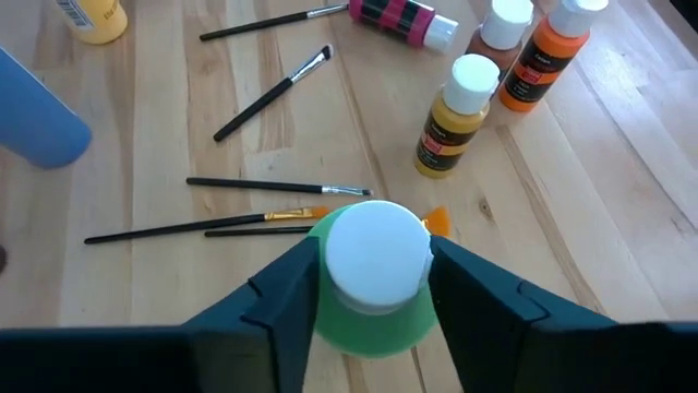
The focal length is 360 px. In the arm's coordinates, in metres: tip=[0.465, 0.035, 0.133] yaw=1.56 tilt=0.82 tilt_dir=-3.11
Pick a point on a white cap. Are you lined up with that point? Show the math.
White cap: pixel (378, 257)
Spot straight below the gripper: (381, 253)
Gap right in the image ~ -0.001 m
Gap up in the image ~ -0.005 m
Image right, in the arm's axes = (cos(yaw), sin(yaw)) = (cos(1.56), sin(1.56)) = (0.011, 1.000)
Image up, in the arm's axes = (-sin(yaw), cos(yaw)) = (-1.000, 0.011)
Move = gap right * image right + gap up * image up = -0.001 * (0.011, 1.000) + (-0.005) * (-1.000, 0.011) = (0.005, -0.001) m
Goal = tip + move = (0.465, 0.035) + (0.005, -0.001) = (0.470, 0.034) m
Distance to move = sqrt(0.005**2 + (-0.001)**2) = 0.005 m
Lined up (within 0.02 m)? 0.005 < 0.02, so yes
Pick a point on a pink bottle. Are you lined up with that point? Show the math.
Pink bottle: pixel (404, 18)
Spot straight below the gripper: (381, 253)
Gap right in the image ~ 0.033 m
Gap up in the image ~ 0.243 m
Image right, in the arm's axes = (cos(yaw), sin(yaw)) = (cos(1.56), sin(1.56)) = (0.011, 1.000)
Image up, in the arm's axes = (-sin(yaw), cos(yaw)) = (-1.000, 0.011)
Move = gap right * image right + gap up * image up = 0.033 * (0.011, 1.000) + 0.243 * (-1.000, 0.011) = (-0.243, 0.036) m
Goal = tip + move = (0.465, 0.035) + (-0.243, 0.036) = (0.222, 0.071) m
Distance to move = sqrt((-0.243)**2 + 0.036**2) = 0.246 m
Lined up (within 0.02 m)? 0.246 >= 0.02, so no
